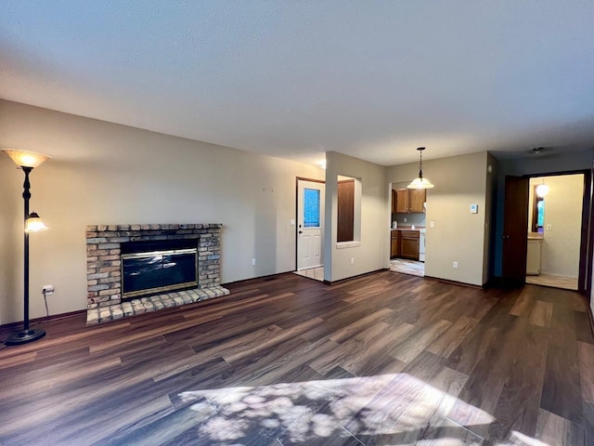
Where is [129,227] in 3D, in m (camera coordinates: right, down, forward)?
(-2.40, 0.06, 3.58)

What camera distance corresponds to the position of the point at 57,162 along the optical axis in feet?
10.4

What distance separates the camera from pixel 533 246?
591cm

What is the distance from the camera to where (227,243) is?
4766 millimetres

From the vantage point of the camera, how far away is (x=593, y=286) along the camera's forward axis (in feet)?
11.2

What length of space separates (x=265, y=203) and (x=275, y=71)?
10.9ft

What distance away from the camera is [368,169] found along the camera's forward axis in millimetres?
5617

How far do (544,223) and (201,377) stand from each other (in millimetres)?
7870

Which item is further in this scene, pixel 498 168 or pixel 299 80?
pixel 498 168

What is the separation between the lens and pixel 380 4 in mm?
1474

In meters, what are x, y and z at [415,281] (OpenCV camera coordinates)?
(2.46, 1.21, 5.20)

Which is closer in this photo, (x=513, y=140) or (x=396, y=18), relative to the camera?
(x=396, y=18)

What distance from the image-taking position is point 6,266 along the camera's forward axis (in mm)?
2893

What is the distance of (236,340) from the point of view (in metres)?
2.72

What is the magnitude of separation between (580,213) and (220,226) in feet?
25.2

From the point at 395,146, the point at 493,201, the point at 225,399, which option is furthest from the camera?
the point at 493,201

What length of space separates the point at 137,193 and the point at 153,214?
37 cm

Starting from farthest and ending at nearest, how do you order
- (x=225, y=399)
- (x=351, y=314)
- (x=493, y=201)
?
(x=493, y=201)
(x=351, y=314)
(x=225, y=399)

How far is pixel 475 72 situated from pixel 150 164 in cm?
418

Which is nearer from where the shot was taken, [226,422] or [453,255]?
[226,422]

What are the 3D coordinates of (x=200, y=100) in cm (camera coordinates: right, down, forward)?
(-107, -134, 274)

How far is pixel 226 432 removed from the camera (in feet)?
5.18

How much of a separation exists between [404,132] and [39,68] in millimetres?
4042
